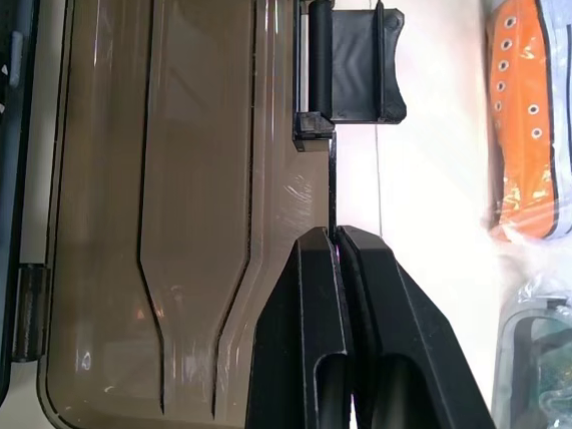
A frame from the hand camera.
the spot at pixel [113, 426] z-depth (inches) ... 5.2
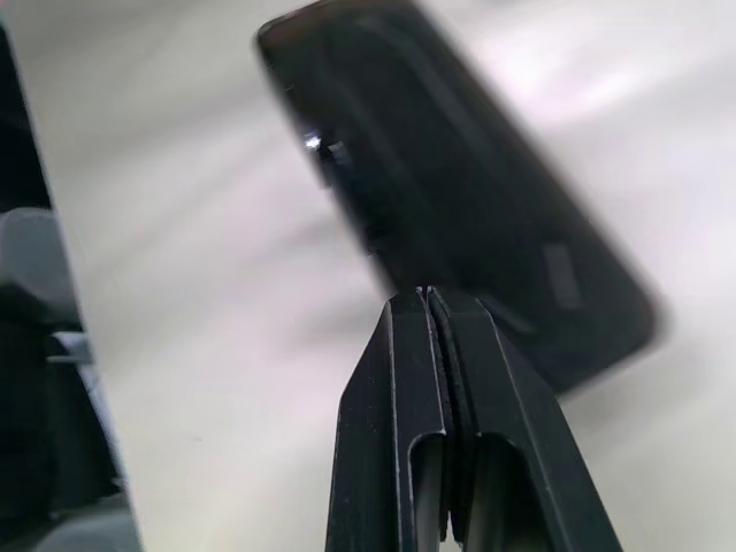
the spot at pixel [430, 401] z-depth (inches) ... 2.4
